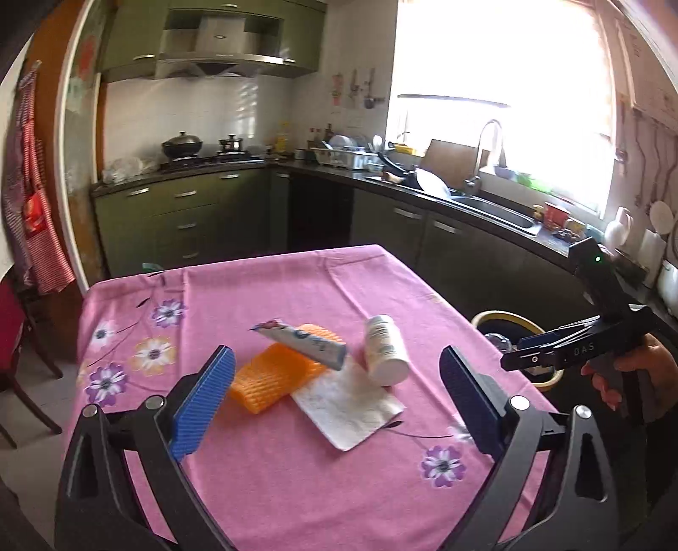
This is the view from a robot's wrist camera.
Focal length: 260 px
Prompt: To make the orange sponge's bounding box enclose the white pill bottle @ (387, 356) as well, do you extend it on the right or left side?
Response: Right

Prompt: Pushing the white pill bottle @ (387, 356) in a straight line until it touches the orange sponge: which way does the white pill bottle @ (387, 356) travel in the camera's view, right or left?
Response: Left

